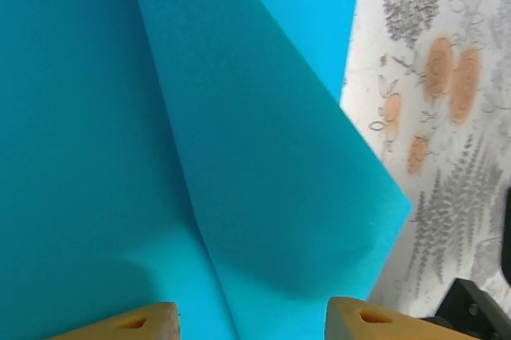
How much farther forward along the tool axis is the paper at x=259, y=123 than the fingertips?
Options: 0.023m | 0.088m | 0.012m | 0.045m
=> 0.023m
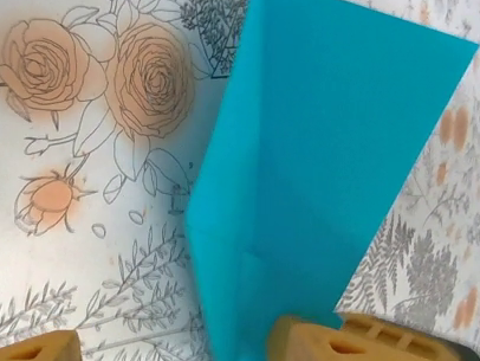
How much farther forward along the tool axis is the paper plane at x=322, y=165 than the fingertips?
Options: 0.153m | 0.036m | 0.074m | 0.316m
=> 0.074m
